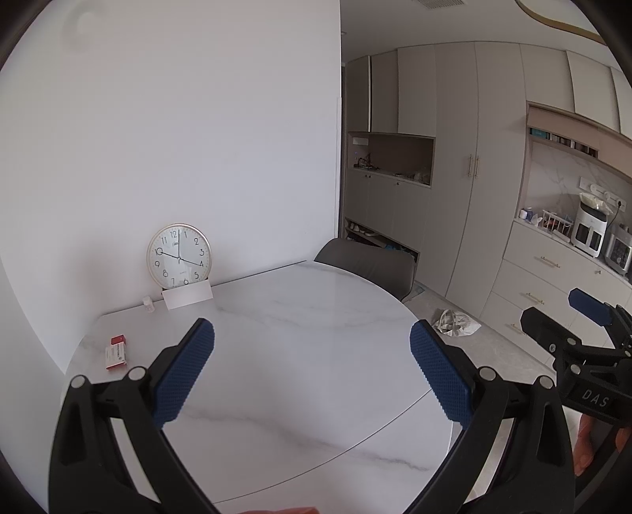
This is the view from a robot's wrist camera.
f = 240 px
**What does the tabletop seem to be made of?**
White marble or marble-look stone

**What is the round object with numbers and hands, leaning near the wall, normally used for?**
It is a clock, which is used for telling the time.

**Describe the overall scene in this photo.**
A white table with grey veining stands against a plain white wall, with a clock and a small red-and-white box on it. A dark chair is tucked in at the far side, and pale cabinets and a counter with appliances are to the right. Black gripper jaws with blue pads reach in from the bottom of the view.

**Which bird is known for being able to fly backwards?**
The hummingbird is known for being able to fly backwards.

**i need the depth for the red-and-white box near (117,357)**
53.5 centimeters

**What's the depth to the point at (305,240)?**
113.4 centimeters

